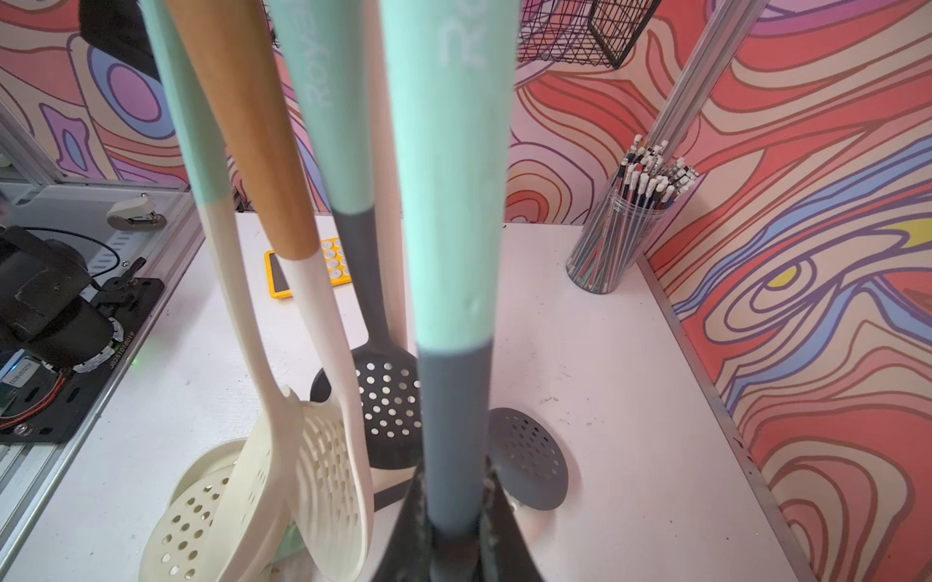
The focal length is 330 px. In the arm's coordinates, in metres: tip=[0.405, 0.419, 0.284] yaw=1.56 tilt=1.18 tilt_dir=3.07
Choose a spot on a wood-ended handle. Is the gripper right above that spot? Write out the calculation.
Wood-ended handle: pixel (215, 55)
Where the gripper would land: (452, 476)
Error right in the picture ≈ -0.068 m
Error up in the picture ≈ 0.065 m
Picture right, in the arm's axes = (cos(yaw), sin(yaw)) = (cos(1.56), sin(1.56)) = (0.011, 1.000)
Picture up, in the arm's axes = (-sin(yaw), cos(yaw)) = (-1.000, 0.011)
Move = error right × picture right + error up × picture up = -0.068 × (0.011, 1.000) + 0.065 × (-1.000, 0.011) = (-0.066, -0.067) m
New position = tip + move = (0.405, 0.419) + (-0.066, -0.067) = (0.339, 0.352) m
Distance to move = √((-0.066)² + (-0.067)²) = 0.094 m
Lined up (within 0.02 m)? 0.094 ≥ 0.02, so no
